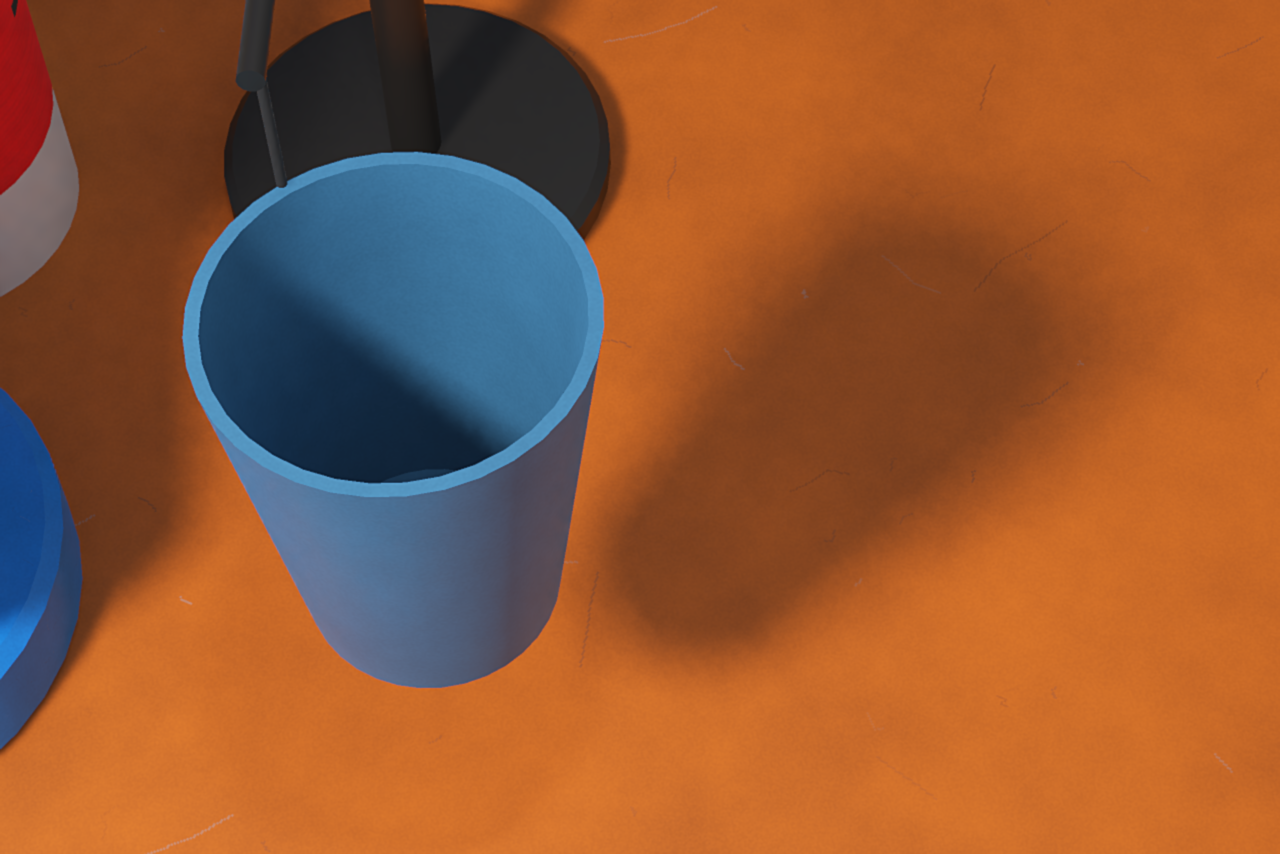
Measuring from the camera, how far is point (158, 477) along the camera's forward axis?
771mm

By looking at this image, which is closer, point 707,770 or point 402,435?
point 402,435

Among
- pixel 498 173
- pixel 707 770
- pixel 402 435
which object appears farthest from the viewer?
pixel 707 770

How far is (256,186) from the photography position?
2.658 feet

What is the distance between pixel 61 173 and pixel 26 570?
5.74 inches

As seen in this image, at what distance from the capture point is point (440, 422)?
60.9 cm

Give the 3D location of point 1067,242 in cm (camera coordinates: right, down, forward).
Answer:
(12.8, -5.5, 81.1)

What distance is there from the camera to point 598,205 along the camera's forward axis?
31.98 inches

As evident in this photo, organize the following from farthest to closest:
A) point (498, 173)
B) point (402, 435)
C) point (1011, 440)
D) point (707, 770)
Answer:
1. point (1011, 440)
2. point (707, 770)
3. point (402, 435)
4. point (498, 173)

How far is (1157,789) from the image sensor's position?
71.3 centimetres

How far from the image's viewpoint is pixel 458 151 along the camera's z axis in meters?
0.816

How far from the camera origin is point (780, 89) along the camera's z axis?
2.774ft

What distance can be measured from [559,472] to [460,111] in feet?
1.021

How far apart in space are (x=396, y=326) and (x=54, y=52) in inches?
12.62

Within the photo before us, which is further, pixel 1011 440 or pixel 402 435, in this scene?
pixel 1011 440

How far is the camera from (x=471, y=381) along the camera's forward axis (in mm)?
595

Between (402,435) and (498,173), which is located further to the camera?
(402,435)

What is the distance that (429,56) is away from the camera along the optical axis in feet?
2.570

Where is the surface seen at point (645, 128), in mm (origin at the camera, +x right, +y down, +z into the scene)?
(2, -92, 838)

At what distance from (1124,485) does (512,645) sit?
0.241m

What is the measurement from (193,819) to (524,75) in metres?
0.255

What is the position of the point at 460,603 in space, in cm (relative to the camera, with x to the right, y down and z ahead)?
(-3.7, 3.6, 55.5)

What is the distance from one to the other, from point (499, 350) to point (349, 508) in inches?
3.25
